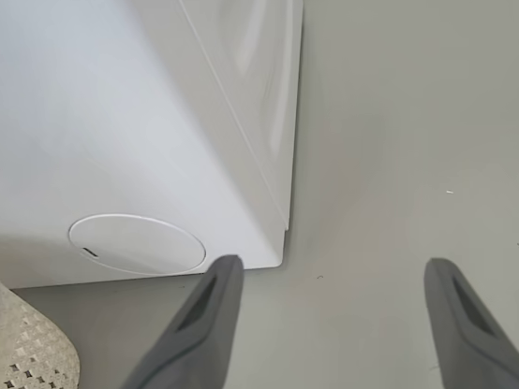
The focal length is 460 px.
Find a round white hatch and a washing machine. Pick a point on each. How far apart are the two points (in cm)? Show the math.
Round white hatch: pixel (137, 244), depth ≈ 36.6 cm
Washing machine: pixel (2, 64), depth ≈ 21.8 cm
Offset in the image plane ≈ 10.4 cm
Depth offset = 36.6 - 21.8 = 14.8 cm
Distance = sqrt(offset in the image plane^2 + depth offset^2) = sqrt(10.4^2 + 14.8^2) = 18.1 cm
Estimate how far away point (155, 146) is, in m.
0.27
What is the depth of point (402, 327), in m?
0.37
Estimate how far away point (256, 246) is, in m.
0.37
